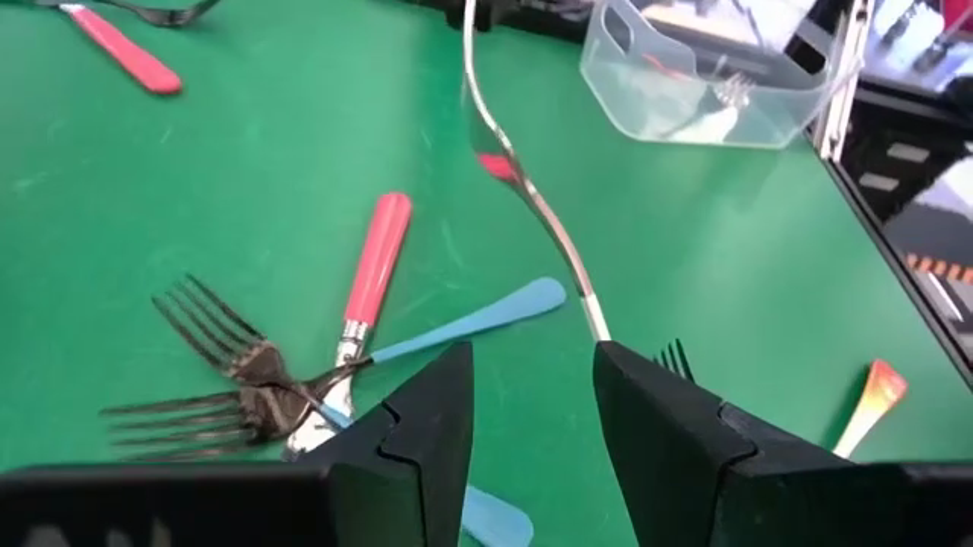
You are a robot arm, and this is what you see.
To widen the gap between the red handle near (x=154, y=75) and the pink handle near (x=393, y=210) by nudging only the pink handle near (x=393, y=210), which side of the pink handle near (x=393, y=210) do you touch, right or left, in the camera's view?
left

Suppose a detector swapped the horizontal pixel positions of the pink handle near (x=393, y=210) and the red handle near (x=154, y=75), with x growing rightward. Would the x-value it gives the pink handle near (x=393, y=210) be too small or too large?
too small

